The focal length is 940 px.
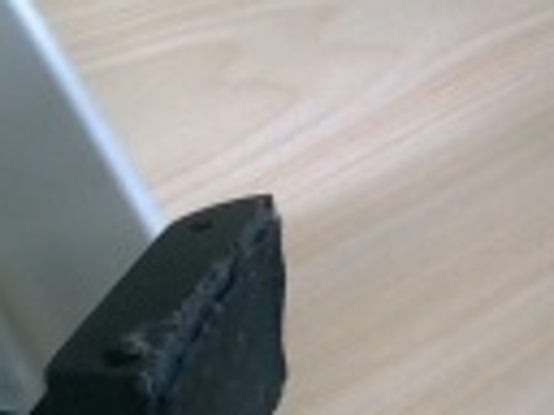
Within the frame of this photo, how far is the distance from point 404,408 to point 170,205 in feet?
0.278

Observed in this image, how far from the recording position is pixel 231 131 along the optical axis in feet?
0.924

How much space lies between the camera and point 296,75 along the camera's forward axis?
0.296 metres

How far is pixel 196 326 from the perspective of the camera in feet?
0.257

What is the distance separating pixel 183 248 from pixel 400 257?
19.2cm

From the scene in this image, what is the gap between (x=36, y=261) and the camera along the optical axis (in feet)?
0.621

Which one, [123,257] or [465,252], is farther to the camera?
[465,252]

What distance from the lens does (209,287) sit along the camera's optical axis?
0.082 m

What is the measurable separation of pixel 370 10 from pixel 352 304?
105mm

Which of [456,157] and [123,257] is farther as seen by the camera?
[456,157]

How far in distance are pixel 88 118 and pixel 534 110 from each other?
0.629ft

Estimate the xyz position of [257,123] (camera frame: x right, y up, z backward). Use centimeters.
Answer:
(-0.4, 2.5, -28.5)

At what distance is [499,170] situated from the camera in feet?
0.980

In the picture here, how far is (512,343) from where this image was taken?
0.273 m

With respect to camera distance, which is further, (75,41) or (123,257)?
(75,41)

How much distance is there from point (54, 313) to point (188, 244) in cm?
10.5

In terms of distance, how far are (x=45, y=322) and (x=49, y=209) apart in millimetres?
26

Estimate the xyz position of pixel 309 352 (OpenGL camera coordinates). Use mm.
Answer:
(10, -39, -258)

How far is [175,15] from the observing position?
11.59 inches

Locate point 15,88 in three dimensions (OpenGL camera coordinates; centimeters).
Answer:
(-4.4, 2.1, -17.6)

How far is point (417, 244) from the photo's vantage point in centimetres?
28.0
